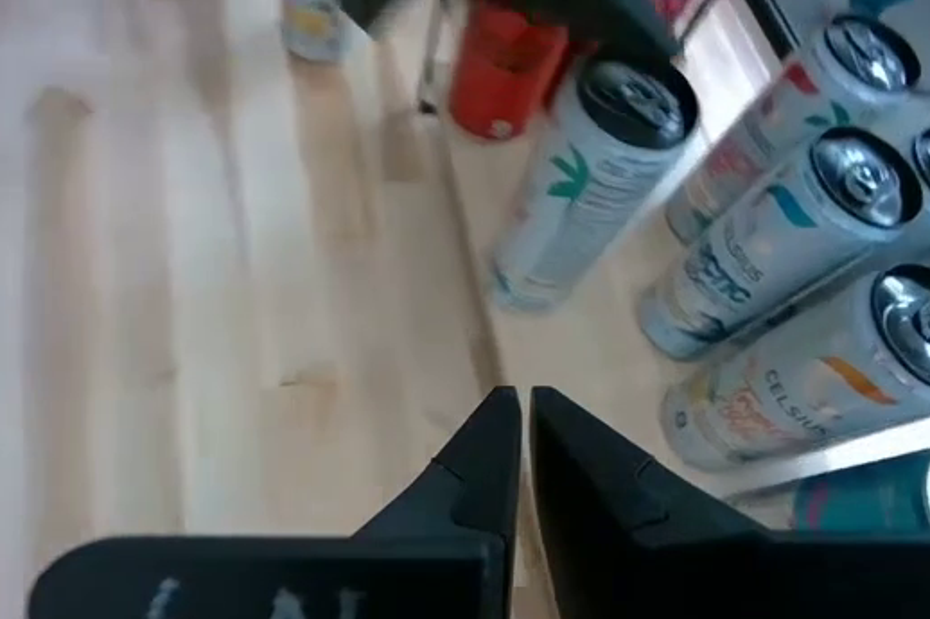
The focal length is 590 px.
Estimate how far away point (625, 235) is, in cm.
40.3
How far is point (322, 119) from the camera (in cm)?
44.0
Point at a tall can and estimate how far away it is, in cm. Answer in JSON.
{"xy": [848, 78], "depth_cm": 27.7}
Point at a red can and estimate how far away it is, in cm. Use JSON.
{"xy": [512, 49], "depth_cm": 33.1}
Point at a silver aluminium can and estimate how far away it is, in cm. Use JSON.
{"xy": [322, 40], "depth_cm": 44.0}
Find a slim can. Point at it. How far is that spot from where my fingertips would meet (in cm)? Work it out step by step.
Where the fingertips would meet: pixel (537, 416), depth ~ 10.9 cm
Slim can: pixel (623, 121), depth ~ 22.7 cm
Forward = object depth - fingertip depth = 22.7 - 10.9 = 11.8 cm
Right of the fingertips ~ 4.5 cm
Down from the fingertips ~ -9.5 cm
Straight-line distance = sqrt(forward**2 + right**2 + down**2) = sqrt(11.8**2 + 4.5**2 + (-9.5)**2) = 15.8 cm
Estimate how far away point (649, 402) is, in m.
0.352
